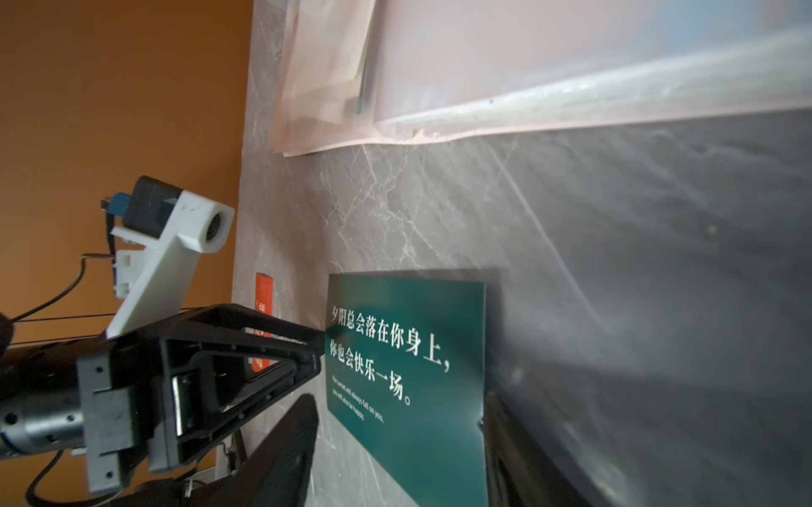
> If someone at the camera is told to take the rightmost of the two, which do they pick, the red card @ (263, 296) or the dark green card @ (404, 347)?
the dark green card
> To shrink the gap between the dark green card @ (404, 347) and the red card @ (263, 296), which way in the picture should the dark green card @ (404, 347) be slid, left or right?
left
